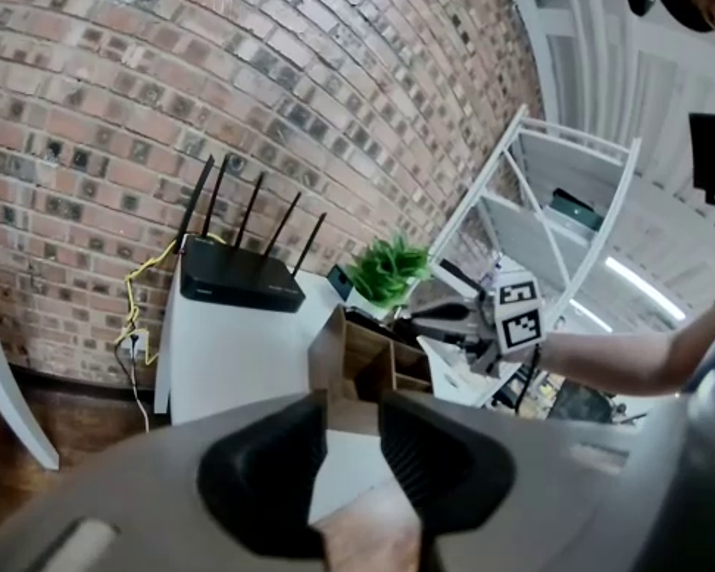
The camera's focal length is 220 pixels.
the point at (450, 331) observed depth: 30.4 centimetres
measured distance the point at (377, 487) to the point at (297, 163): 67.1 centimetres
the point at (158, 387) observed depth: 55.9 centimetres
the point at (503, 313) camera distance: 25.3 centimetres
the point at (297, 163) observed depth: 51.6 centimetres
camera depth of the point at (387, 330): 37.5 centimetres
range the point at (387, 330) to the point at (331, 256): 44.3 centimetres
